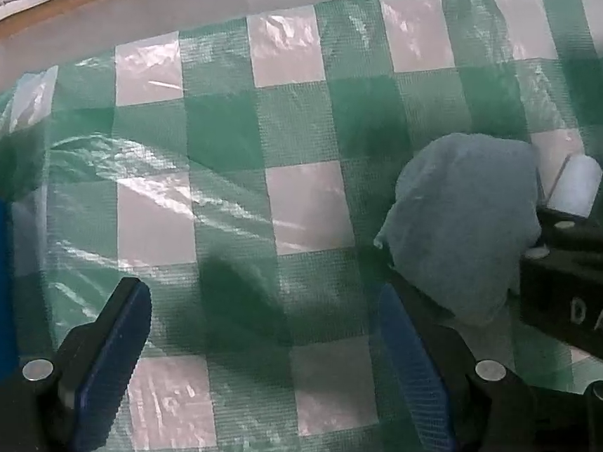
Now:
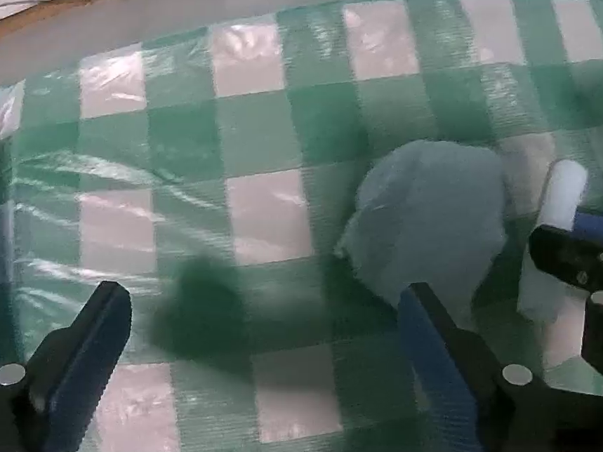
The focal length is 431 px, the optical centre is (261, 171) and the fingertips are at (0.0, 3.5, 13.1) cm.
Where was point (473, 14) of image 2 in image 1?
[505, 10]
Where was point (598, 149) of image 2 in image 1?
out of view
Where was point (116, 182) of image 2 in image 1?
[153, 168]
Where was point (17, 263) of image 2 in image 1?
[51, 251]
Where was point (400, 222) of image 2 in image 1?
[437, 213]
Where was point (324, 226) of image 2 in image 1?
[363, 217]
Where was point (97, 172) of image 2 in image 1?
[133, 156]
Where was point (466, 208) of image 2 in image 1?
[500, 199]
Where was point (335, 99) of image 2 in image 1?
[374, 91]
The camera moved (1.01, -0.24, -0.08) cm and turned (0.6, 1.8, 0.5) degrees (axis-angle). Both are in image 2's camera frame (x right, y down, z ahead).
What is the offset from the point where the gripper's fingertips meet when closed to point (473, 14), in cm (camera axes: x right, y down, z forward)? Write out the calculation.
Match in image 1: (505, 10)
Lens distortion: too large to triangulate
Depth ≈ 17.3 cm
Right of the camera ≈ 9.8 cm
Down from the camera ≈ -7.3 cm
From the fingertips = (right, down, depth) - fingertips = (9.8, -7.3, 17.3) - (0.0, 3.5, 13.1) = (9.8, -10.8, 4.2) cm
Between the fingers? no
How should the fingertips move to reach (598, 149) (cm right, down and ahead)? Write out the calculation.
Match in image 1: out of view, so can't triangulate
Depth ≈ 16.2 cm
Right of the camera ≈ 16.4 cm
Down from the camera ≈ -1.1 cm
From the fingertips = (right, down, depth) - fingertips = (16.4, -1.1, 16.2) - (0.0, 3.5, 13.1) = (16.4, -4.6, 3.1) cm
Between the fingers? no
